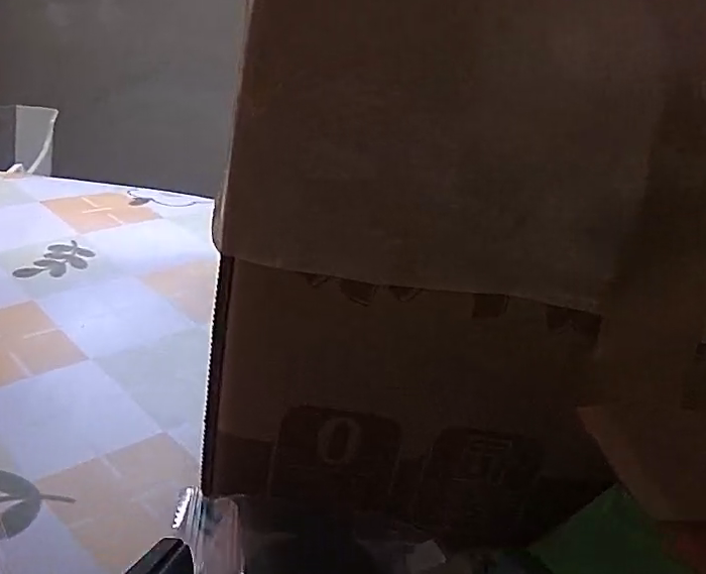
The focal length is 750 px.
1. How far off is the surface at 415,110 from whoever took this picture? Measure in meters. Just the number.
0.169
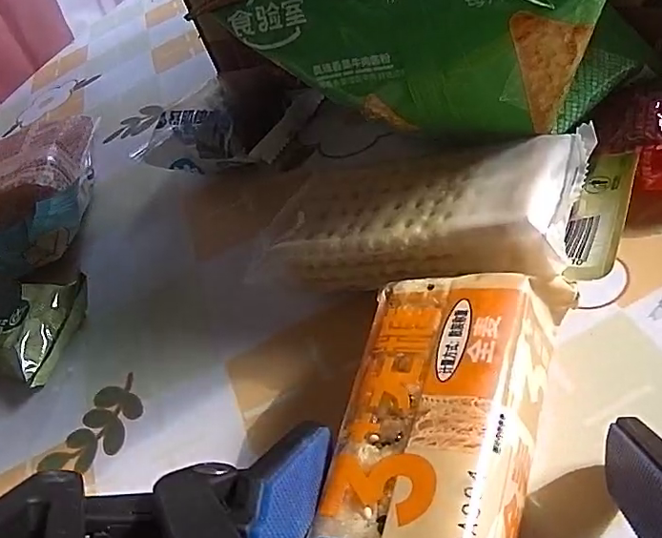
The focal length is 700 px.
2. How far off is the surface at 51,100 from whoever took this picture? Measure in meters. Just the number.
0.494
